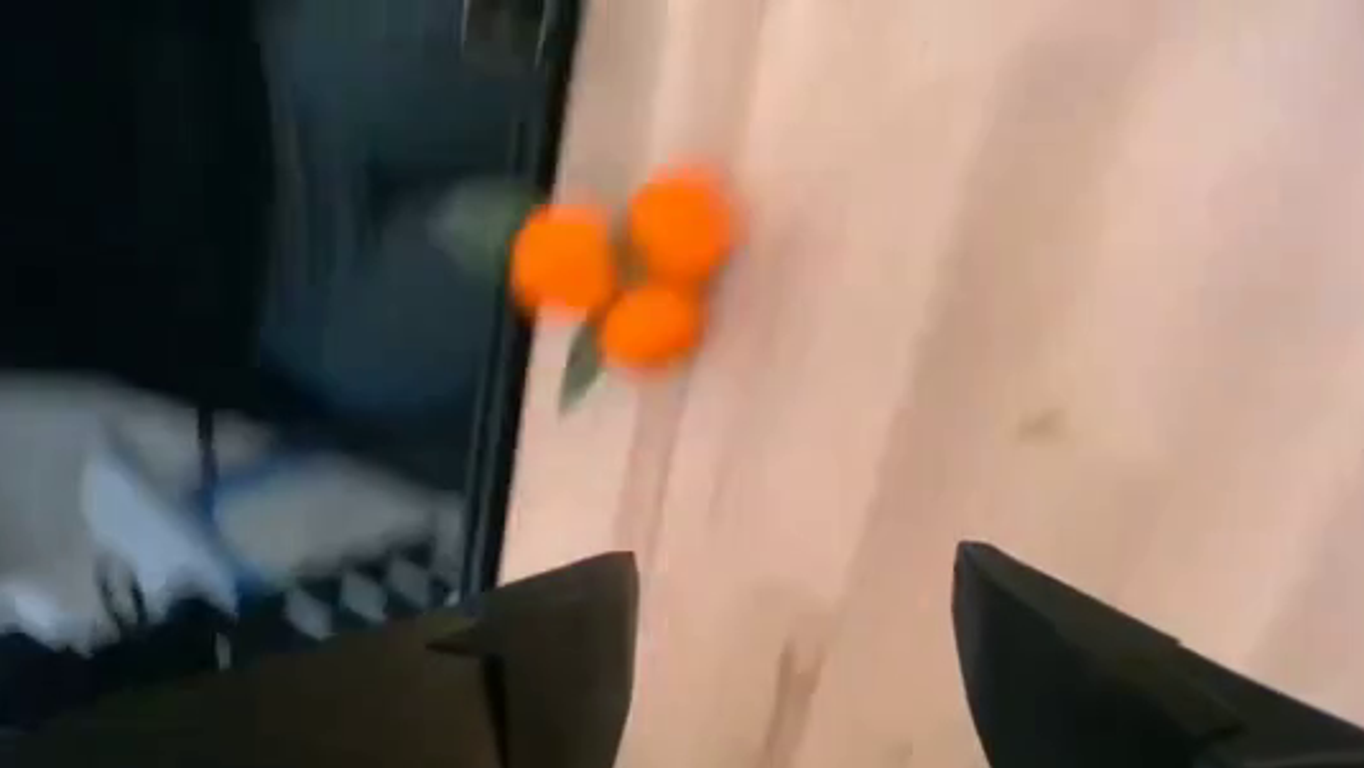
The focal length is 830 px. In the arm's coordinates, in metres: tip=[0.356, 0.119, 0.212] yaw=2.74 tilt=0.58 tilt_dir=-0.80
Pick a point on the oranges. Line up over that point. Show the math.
Oranges: pixel (679, 225)
Going straight down, the gripper lands at: (1057, 437)
Error right in the image ≈ -0.145 m
Error up in the image ≈ 0.080 m
Image right, in the arm's axes = (cos(yaw), sin(yaw)) = (cos(2.74), sin(2.74)) = (-0.920, 0.391)
Image up, in the arm's axes = (-sin(yaw), cos(yaw)) = (-0.391, -0.920)
Move = error right * image right + error up * image up = -0.145 * (-0.920, 0.391) + 0.080 * (-0.391, -0.920) = (0.102, -0.130) m
Goal = tip + move = (0.356, 0.119) + (0.102, -0.130) = (0.458, -0.011) m
Distance to move = sqrt(0.102^2 + (-0.130)^2) = 0.165 m
Already lined up (within 0.02 m)? 0.165 >= 0.02, so no
